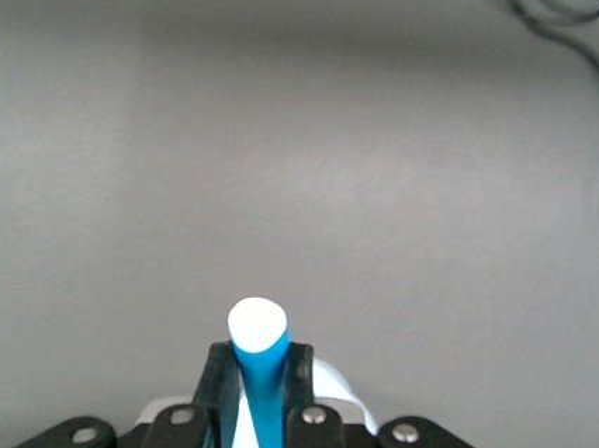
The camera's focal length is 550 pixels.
distance camera the point at x=414, y=94
(in cm) No need to be exact. Leave out the unit. 42
distance from camera to the point at x=551, y=298 in cm? No need to be exact. Leave out the unit. 41
From the camera, how far is the blue marker at x=263, y=393 in cm? No need to be exact. Leave out the unit. 16
Under 94 cm from the camera, the point at x=574, y=330? yes
Could you estimate how far the point at x=447, y=132 is from the camera in cm? No need to be exact. Leave out the unit. 42
Less than 20 cm from the camera: is that where the point at x=376, y=379 is? no
Estimate depth: the point at x=312, y=209. (in cm) No need to be exact. Leave out the unit. 41
